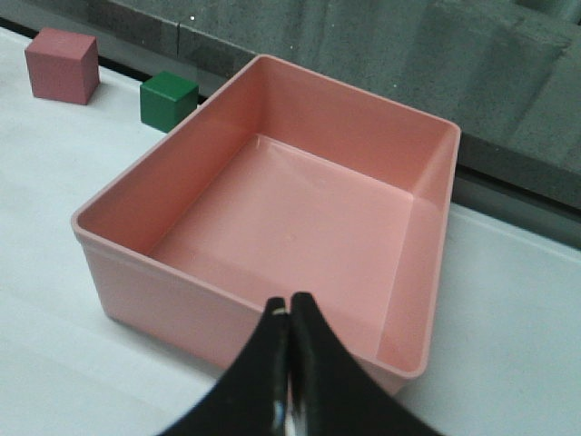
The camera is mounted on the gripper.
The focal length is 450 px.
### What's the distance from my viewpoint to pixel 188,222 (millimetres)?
About 438 millimetres.

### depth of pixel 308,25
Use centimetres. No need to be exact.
About 63 centimetres.

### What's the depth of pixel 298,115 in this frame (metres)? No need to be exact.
About 0.54 metres.

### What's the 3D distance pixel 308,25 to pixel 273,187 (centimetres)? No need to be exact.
About 27 centimetres.

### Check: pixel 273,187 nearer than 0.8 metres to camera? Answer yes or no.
Yes.

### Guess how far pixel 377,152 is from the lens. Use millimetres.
About 532 millimetres.

